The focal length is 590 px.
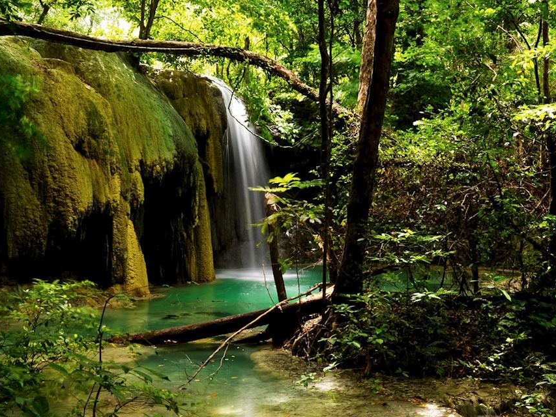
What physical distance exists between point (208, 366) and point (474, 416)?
8.50 feet

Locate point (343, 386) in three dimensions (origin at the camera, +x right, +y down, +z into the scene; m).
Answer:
(0.54, 1.43, 4.74)

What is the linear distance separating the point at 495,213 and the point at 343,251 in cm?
143

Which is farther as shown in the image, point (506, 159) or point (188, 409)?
point (506, 159)

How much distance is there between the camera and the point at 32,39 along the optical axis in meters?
9.39

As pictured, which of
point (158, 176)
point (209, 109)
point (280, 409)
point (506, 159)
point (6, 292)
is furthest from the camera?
point (209, 109)

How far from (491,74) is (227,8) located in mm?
8545

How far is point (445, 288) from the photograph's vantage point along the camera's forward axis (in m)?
5.22

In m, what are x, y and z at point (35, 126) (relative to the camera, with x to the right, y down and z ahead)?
(-3.05, -1.06, 8.21)

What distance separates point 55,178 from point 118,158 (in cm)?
113

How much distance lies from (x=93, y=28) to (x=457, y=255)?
58.6 ft

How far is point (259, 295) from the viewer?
10.2 m

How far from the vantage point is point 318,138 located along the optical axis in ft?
22.7

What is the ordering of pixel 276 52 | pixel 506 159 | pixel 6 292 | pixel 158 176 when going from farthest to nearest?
pixel 276 52 > pixel 158 176 > pixel 6 292 > pixel 506 159

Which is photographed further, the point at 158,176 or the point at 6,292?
the point at 158,176

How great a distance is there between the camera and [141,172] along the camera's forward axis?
1031 cm

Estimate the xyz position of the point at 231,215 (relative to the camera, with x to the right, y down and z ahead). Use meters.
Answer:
(-1.02, 0.17, 14.02)

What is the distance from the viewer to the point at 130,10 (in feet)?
46.4

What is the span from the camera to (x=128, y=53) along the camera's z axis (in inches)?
441

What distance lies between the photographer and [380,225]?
5347 millimetres

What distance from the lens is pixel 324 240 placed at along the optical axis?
18.5ft

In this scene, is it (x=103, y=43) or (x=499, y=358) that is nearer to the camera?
(x=499, y=358)

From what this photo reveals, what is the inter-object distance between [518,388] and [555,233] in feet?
4.67
